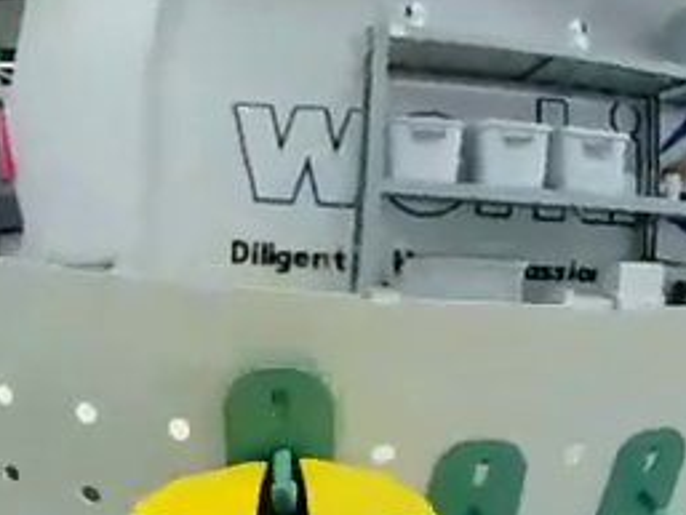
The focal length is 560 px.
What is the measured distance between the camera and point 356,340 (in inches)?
5.26

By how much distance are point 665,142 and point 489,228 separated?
42.36 inches

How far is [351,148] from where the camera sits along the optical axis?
254.1 cm

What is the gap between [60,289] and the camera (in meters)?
0.132

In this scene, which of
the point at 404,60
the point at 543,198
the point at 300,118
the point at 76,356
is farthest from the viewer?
the point at 300,118

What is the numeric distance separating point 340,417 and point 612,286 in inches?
95.87

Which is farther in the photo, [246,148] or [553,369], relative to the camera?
[246,148]

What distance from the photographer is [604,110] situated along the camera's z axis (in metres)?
2.552

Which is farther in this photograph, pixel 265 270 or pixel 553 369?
pixel 265 270

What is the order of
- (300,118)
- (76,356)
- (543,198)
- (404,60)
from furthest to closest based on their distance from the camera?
1. (300,118)
2. (404,60)
3. (543,198)
4. (76,356)

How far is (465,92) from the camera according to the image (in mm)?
2500

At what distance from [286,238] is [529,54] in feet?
4.356

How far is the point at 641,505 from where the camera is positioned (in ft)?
0.456

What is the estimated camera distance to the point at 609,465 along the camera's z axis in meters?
0.138

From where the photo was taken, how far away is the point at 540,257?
2574 mm

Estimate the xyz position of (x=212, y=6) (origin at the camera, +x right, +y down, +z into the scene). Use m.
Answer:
(-0.620, -1.212, 2.486)

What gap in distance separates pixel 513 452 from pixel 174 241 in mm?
2545

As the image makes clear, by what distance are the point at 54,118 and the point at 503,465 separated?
2.564m

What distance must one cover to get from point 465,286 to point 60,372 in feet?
6.995

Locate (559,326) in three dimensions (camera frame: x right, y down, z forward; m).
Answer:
(0.054, 0.018, 0.134)

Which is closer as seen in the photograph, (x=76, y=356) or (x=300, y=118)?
(x=76, y=356)

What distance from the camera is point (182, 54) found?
2493mm

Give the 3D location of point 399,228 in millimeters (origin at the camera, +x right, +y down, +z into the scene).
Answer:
(253, -130, 2540)
